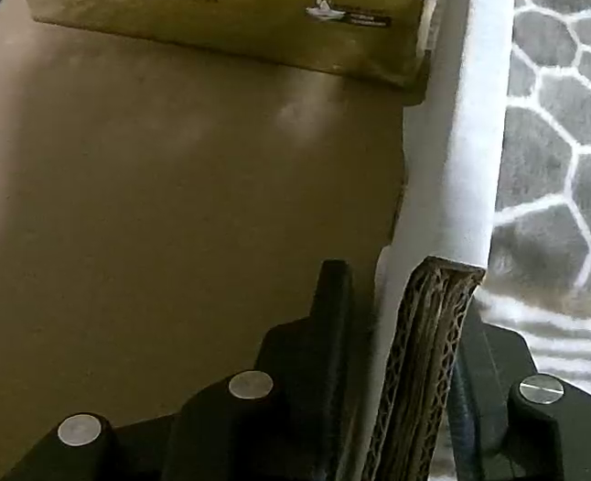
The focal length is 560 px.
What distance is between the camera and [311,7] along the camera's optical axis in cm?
13.5

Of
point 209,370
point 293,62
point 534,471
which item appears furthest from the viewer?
point 293,62

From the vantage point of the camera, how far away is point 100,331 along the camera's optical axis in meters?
0.138

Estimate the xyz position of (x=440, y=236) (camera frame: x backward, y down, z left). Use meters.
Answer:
(-0.076, 0.000, -0.020)

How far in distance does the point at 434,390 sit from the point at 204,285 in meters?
0.075

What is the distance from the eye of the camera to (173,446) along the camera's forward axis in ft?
0.245

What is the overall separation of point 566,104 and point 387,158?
6.0 centimetres

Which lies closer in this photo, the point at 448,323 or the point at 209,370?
the point at 448,323

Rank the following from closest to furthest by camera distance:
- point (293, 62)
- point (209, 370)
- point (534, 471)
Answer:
point (534, 471), point (209, 370), point (293, 62)

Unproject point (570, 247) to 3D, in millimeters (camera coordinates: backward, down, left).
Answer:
(-138, 4, -73)

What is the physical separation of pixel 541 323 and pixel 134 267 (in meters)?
0.104

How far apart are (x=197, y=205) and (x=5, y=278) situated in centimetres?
6.0

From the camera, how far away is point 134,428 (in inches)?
3.27

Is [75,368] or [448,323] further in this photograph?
[75,368]

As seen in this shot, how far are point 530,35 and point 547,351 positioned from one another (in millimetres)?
102

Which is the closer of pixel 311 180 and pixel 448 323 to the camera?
pixel 448 323

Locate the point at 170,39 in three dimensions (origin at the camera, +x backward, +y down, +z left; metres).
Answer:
(-0.163, -0.060, 0.040)

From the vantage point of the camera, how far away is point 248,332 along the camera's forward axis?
13.6 centimetres

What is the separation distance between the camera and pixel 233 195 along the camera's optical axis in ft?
0.485

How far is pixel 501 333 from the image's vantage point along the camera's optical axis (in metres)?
0.092

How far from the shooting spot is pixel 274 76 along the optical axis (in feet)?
0.522

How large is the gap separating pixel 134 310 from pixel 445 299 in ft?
0.290

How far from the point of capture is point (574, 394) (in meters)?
0.075
